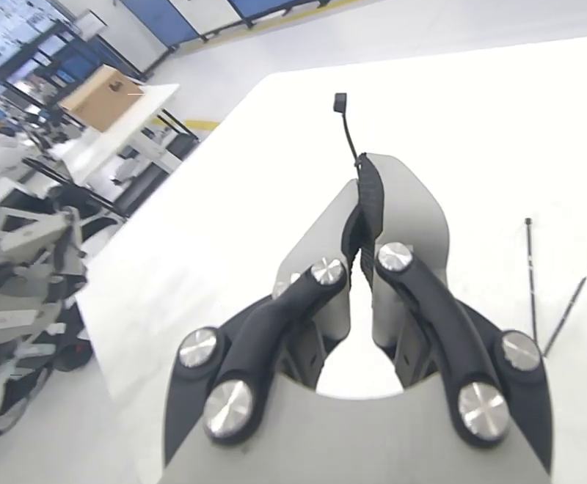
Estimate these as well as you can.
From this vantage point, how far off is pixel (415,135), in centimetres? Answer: approximately 35.6 centimetres
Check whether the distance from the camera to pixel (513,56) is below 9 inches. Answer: no
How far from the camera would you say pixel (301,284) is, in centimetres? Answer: approximately 8.4 centimetres
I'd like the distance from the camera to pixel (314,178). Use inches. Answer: approximately 17.2 inches
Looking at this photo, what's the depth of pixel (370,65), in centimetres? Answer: approximately 49.6 centimetres
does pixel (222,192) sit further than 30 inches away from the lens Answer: no
